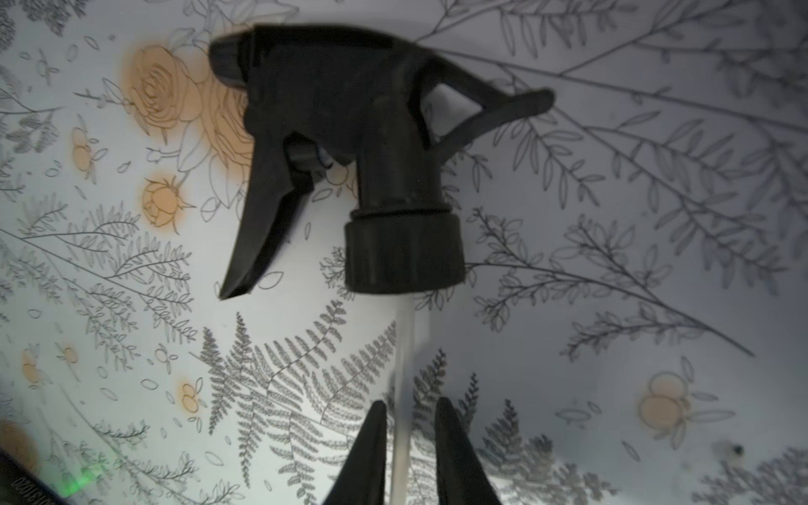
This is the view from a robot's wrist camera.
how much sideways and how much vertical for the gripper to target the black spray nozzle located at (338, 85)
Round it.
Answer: Left by 2 cm; up by 9 cm.
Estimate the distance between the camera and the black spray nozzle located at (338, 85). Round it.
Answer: About 7 cm.
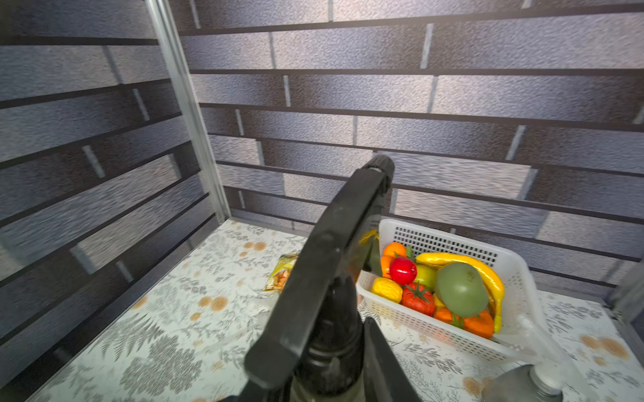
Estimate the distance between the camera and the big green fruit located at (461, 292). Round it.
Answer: About 43 cm.
